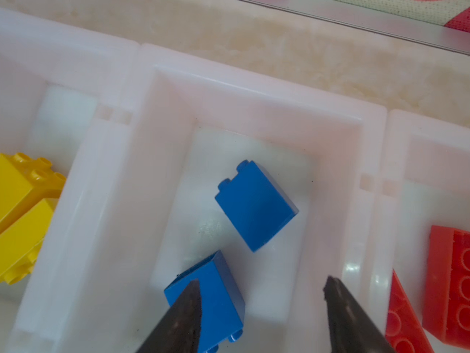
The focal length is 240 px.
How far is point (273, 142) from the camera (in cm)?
18.2
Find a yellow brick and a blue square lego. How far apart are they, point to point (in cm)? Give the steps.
Yellow brick: at (16, 180), depth ≈ 14.8 cm
Blue square lego: at (258, 207), depth ≈ 14.6 cm
Gap in the image plane ≈ 14.8 cm
Depth gap = 14.8 − 14.6 = 0.2 cm
Distance = √(gap in the image plane² + depth gap²) = √(14.8² + 0.2²) = 14.8 cm
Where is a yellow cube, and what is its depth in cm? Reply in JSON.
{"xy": [6, 259], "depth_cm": 14.0}
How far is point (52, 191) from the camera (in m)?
0.161
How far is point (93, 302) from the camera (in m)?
0.107
